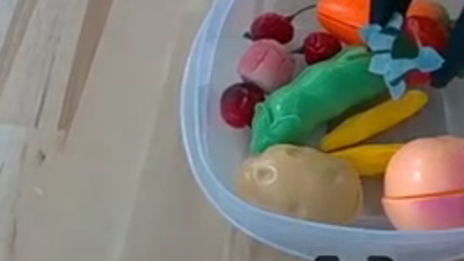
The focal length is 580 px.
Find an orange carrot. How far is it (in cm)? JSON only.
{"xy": [348, 17], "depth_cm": 31.3}
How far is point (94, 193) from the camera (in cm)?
30.1
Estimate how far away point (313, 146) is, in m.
0.299
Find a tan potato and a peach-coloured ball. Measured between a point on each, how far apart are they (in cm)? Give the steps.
Tan potato: at (297, 180), depth ~ 27.2 cm
Peach-coloured ball: at (437, 180), depth ~ 27.0 cm
Offset in the image plane ~ 6.5 cm
Depth offset = 27.2 - 27.0 = 0.2 cm
Distance = sqrt(offset in the image plane**2 + depth offset**2) = sqrt(6.5**2 + 0.2**2) = 6.5 cm
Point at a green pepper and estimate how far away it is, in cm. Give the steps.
Position in the image: (315, 99)
Edges: (252, 138), (367, 67)
Size in pixels = sqrt((367 - 252)**2 + (138 - 67)**2) = 135 px
Physical size ~ 7.0 cm
Distance from the camera = focal length * physical size / size in pixels = 580 * 7.0 / 135 = 30.1 cm
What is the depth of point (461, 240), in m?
0.283
